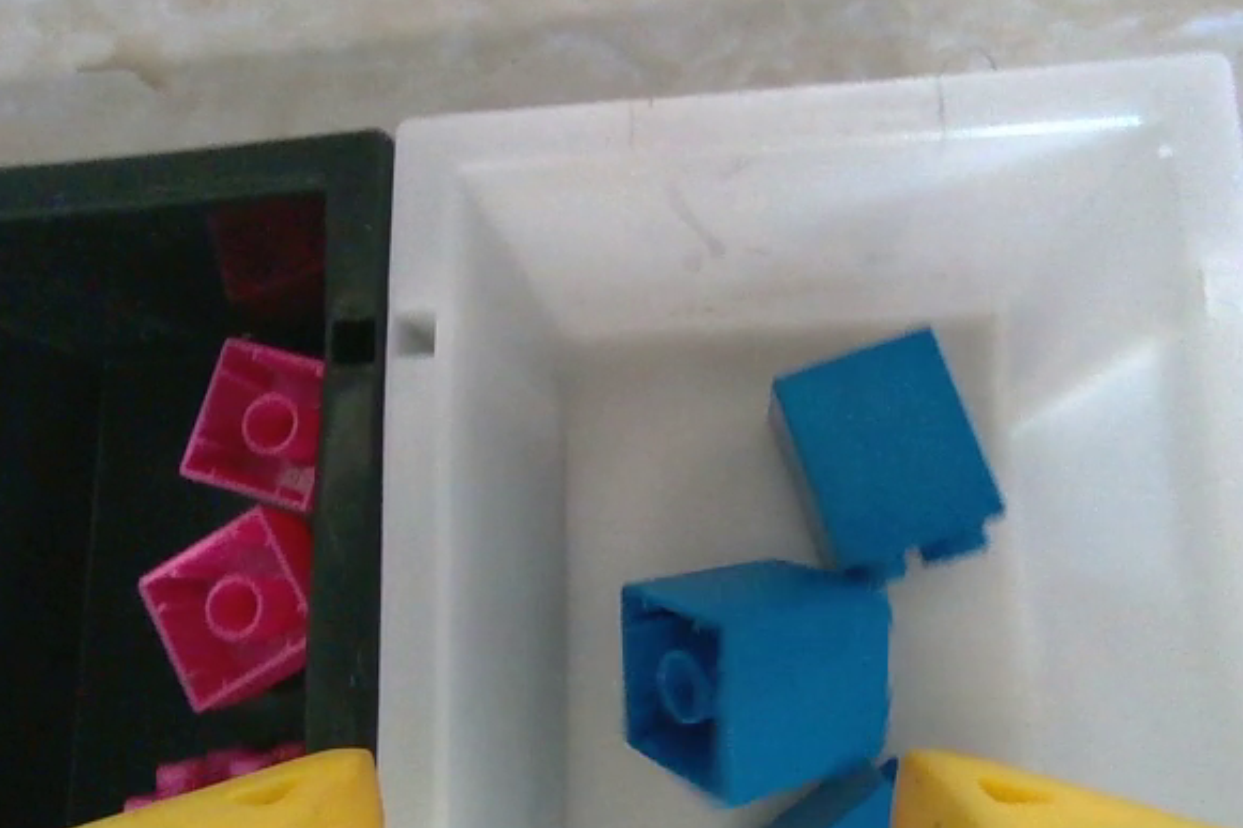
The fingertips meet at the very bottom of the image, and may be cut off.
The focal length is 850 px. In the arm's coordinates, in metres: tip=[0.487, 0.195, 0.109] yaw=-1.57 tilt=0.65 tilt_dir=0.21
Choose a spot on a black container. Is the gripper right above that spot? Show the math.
Black container: at (90, 315)
Spot straight below the gripper: (688, 730)
Gap right in the image ≈ -0.126 m
Gap up in the image ≈ 0.085 m
Image right, in the arm's axes = (cos(yaw), sin(yaw)) = (cos(-1.57), sin(-1.57)) = (0.001, -1.000)
Image up, in the arm's axes = (-sin(yaw), cos(yaw)) = (1.000, 0.001)
Move = gap right × image right + gap up × image up = -0.126 × (0.001, -1.000) + 0.085 × (1.000, 0.001) = (0.085, 0.126) m
Target = tip + move = (0.487, 0.195) + (0.085, 0.126) = (0.572, 0.321) m
Distance to move = √(0.085² + 0.126²) = 0.152 m
Lined up (within 0.02 m)? 0.152 ≥ 0.02, so no
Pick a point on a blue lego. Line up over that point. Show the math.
Blue lego: at (752, 660)
Spot straight below the gripper: (688, 730)
Gap right in the image ≈ 0.012 m
Gap up in the image ≈ 0.013 m
Image right, in the arm's axes = (cos(yaw), sin(yaw)) = (cos(-1.57), sin(-1.57)) = (0.001, -1.000)
Image up, in the arm's axes = (-sin(yaw), cos(yaw)) = (1.000, 0.001)
Move = gap right × image right + gap up × image up = 0.012 × (0.001, -1.000) + 0.013 × (1.000, 0.001) = (0.013, -0.012) m
Target = tip + move = (0.487, 0.195) + (0.013, -0.012) = (0.500, 0.183) m
Distance to move = √(0.013² + (-0.012)²) = 0.018 m
Lined up to begin with (within 0.02 m)? 0.018 < 0.02, so yes
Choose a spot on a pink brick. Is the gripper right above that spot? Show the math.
Pink brick: at (229, 600)
Spot straight below the gripper: (688, 730)
Gap right in the image ≈ -0.099 m
Gap up in the image ≈ 0.025 m
Image right, in the arm's axes = (cos(yaw), sin(yaw)) = (cos(-1.57), sin(-1.57)) = (0.001, -1.000)
Image up, in the arm's axes = (-sin(yaw), cos(yaw)) = (1.000, 0.001)
Move = gap right × image right + gap up × image up = -0.099 × (0.001, -1.000) + 0.025 × (1.000, 0.001) = (0.025, 0.099) m
Target = tip + move = (0.487, 0.195) + (0.025, 0.099) = (0.512, 0.294) m
Distance to move = √(0.025² + 0.099²) = 0.102 m
Lined up (within 0.02 m)? 0.102 ≥ 0.02, so no
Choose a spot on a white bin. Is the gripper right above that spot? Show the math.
White bin: at (615, 268)
Spot straight below the gripper: (688, 730)
Gap right in the image ≈ -0.011 m
Gap up in the image ≈ 0.085 m
Image right, in the arm's axes = (cos(yaw), sin(yaw)) = (cos(-1.57), sin(-1.57)) = (0.001, -1.000)
Image up, in the arm's axes = (-sin(yaw), cos(yaw)) = (1.000, 0.001)
Move = gap right × image right + gap up × image up = -0.011 × (0.001, -1.000) + 0.085 × (1.000, 0.001) = (0.085, 0.011) m
Target = tip + move = (0.487, 0.195) + (0.085, 0.011) = (0.572, 0.206) m
Distance to move = √(0.085² + 0.011²) = 0.086 m
Lined up (within 0.02 m)? 0.086 ≥ 0.02, so no
